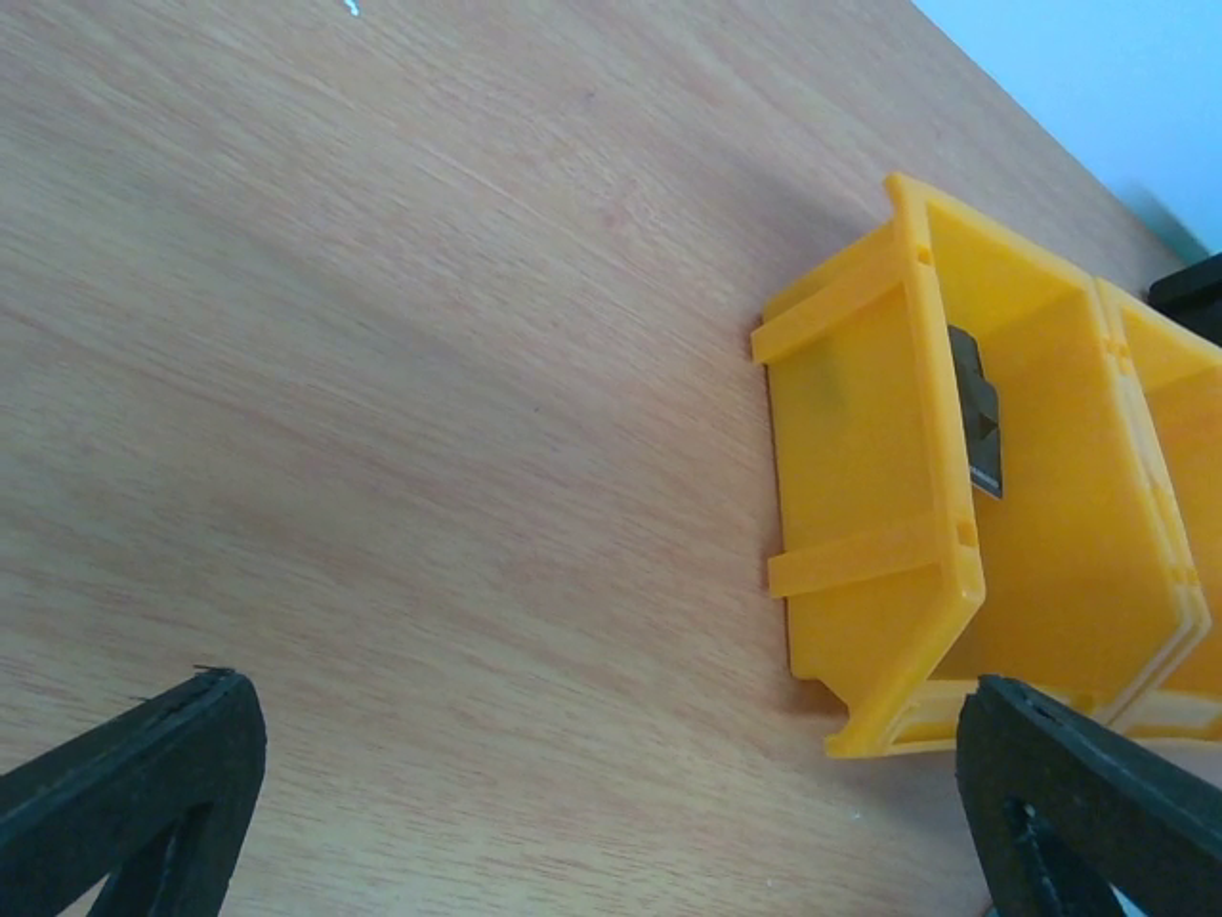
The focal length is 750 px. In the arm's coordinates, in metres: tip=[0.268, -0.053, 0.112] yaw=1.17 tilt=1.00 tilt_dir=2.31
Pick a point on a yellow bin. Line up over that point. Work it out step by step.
Yellow bin: at (898, 553)
Where the gripper would land: (371, 742)
Offset right in the image ~ 0.123 m
Offset up in the image ~ 0.052 m
Image right, in the arm's axes = (cos(yaw), sin(yaw)) = (cos(1.17), sin(1.17)) = (0.390, 0.921)
Image up, in the arm's axes = (-sin(yaw), cos(yaw)) = (-0.921, 0.390)
Move = offset right * image right + offset up * image up = 0.123 * (0.390, 0.921) + 0.052 * (-0.921, 0.390) = (0.000, 0.134) m
Target = tip + move = (0.268, -0.053) + (0.000, 0.134) = (0.268, 0.081) m
Distance to move = sqrt(0.000**2 + 0.134**2) = 0.134 m
Lined up before moving (within 0.02 m)? 0.134 >= 0.02, so no
